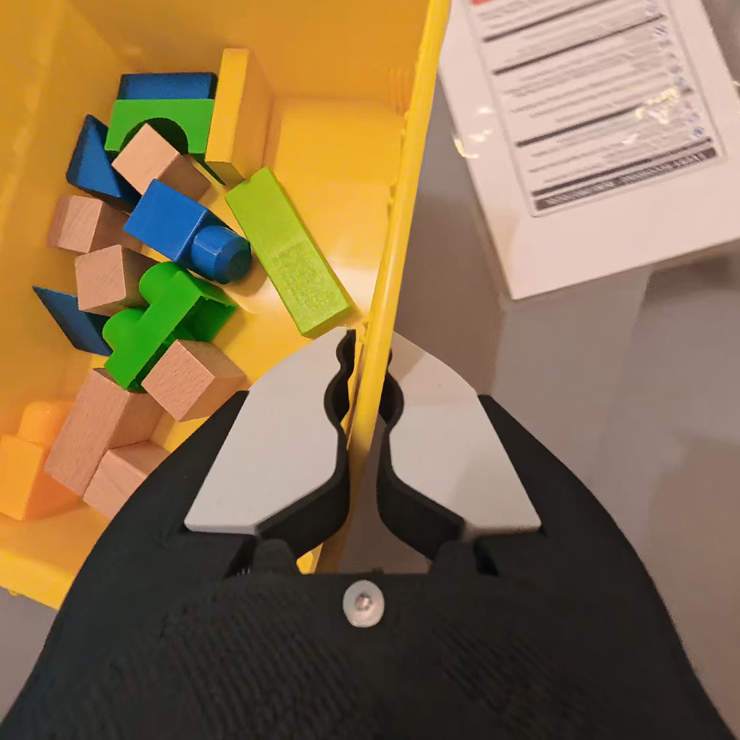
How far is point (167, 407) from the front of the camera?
0.559 ft

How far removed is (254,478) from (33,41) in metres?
0.238

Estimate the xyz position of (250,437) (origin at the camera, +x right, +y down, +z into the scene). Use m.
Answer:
(-0.027, 0.015, 0.082)

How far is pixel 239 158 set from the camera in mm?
175

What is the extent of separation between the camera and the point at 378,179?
0.613 feet

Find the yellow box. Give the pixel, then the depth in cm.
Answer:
[31,92], 16.2 cm

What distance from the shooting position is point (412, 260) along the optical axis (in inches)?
9.98

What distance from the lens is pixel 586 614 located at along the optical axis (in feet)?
0.178

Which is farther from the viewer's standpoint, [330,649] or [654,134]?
[654,134]

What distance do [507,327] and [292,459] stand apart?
209mm

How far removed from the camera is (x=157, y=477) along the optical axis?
0.237 ft

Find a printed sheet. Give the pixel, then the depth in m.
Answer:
(596, 82), 0.243 m

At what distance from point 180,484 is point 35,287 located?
187 millimetres

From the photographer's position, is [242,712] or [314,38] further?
[314,38]

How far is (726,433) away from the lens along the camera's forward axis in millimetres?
298

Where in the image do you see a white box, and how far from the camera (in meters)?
(513, 215), 0.247 meters

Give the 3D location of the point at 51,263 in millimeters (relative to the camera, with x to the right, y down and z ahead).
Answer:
(-172, -57, 186)

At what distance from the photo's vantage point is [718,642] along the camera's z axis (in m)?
0.297

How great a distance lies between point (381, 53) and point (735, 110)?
25.0 centimetres
